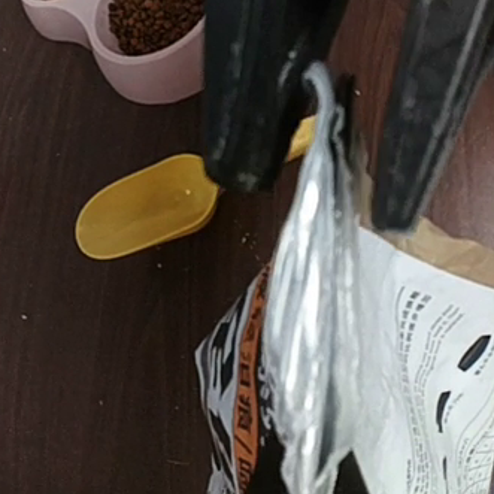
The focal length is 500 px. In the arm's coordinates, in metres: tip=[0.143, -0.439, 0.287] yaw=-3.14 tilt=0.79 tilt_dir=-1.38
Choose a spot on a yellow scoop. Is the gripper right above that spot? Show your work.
Yellow scoop: pixel (163, 203)
Spot straight below the gripper: (372, 380)
Offset right in the picture ≈ -0.157 m
Offset up in the picture ≈ 0.131 m
Picture right, in the arm's axes = (cos(yaw), sin(yaw)) = (cos(-3.14), sin(-3.14)) = (-1.000, -0.002)
Picture up, in the arm's axes = (-sin(yaw), cos(yaw)) = (0.002, -1.000)
Move = offset right × picture right + offset up × picture up = -0.157 × (-1.000, -0.002) + 0.131 × (0.002, -1.000) = (0.157, -0.131) m
Target = tip + move = (0.143, -0.439) + (0.157, -0.131) = (0.300, -0.570) m
Distance to move = √(0.157² + (-0.131)²) = 0.204 m
Lined up (within 0.02 m)? 0.204 ≥ 0.02, so no
